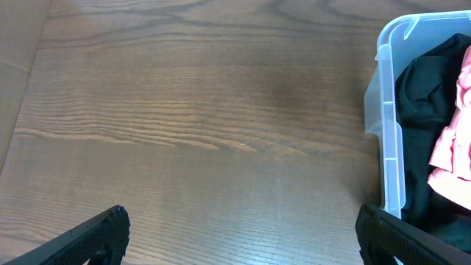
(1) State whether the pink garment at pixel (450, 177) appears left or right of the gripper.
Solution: right
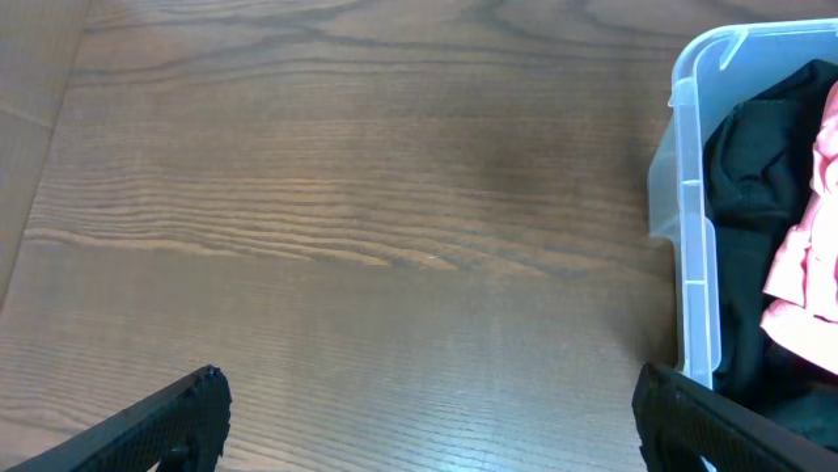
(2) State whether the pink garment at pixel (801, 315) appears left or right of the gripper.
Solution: right
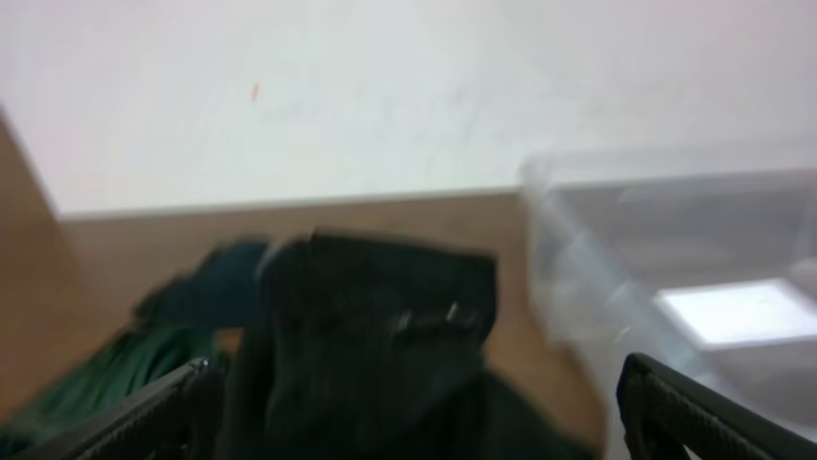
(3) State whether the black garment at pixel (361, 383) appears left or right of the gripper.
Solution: left
